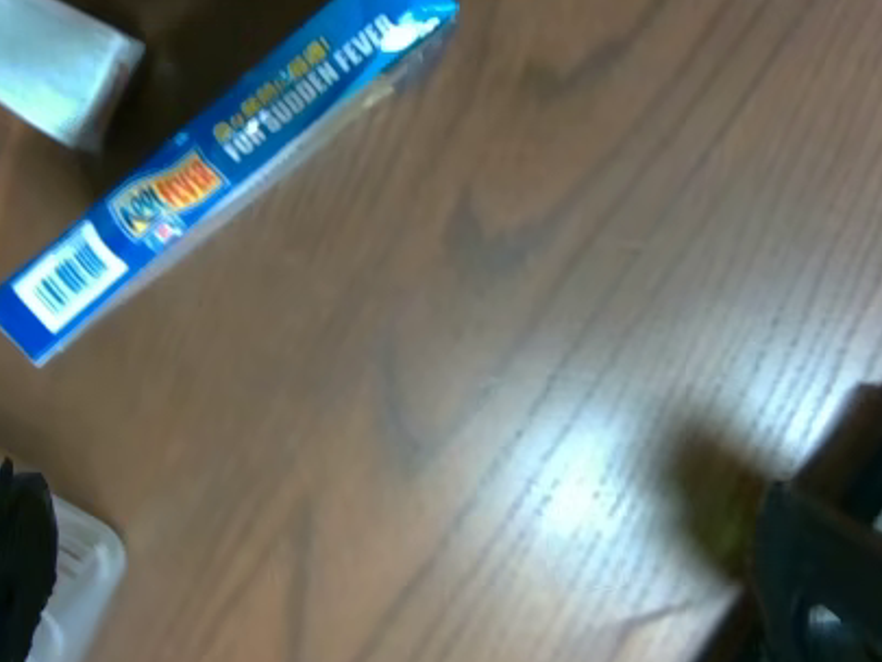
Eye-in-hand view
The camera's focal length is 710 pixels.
How far from the camera would you say the blue box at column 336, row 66 is?
roughly 7.6 inches
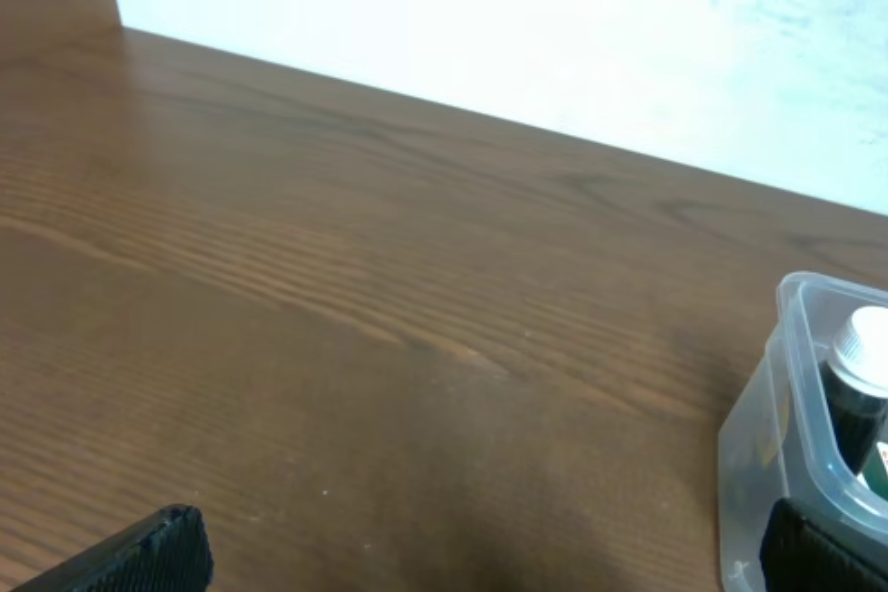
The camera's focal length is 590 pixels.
How far from the camera would you say the bottle is?
roughly 8.1 inches
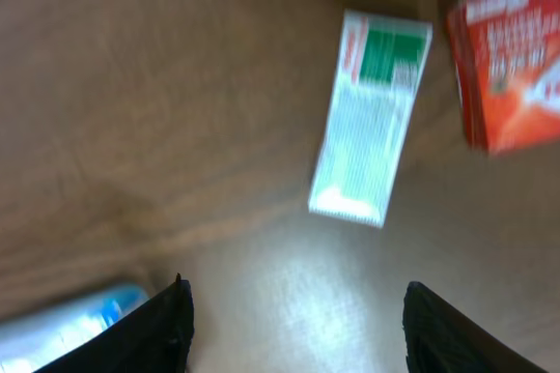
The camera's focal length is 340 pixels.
How far from the camera would you say the red packet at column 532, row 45 is?
roughly 6.9 inches
